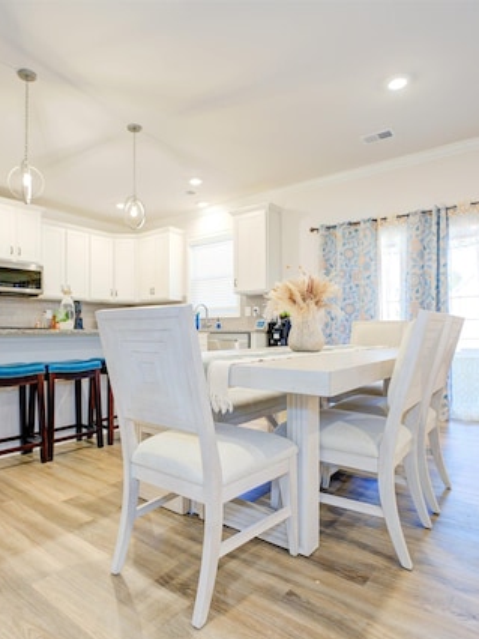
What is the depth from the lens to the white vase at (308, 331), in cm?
228.5
